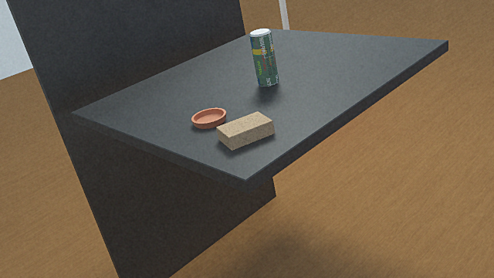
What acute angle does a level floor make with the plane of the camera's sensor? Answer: approx. 64°
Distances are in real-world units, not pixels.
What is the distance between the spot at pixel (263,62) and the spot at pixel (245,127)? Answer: approx. 11 inches
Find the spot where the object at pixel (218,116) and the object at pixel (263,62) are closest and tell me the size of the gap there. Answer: approx. 6 inches
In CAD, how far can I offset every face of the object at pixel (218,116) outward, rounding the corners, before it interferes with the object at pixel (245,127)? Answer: approx. 2 inches
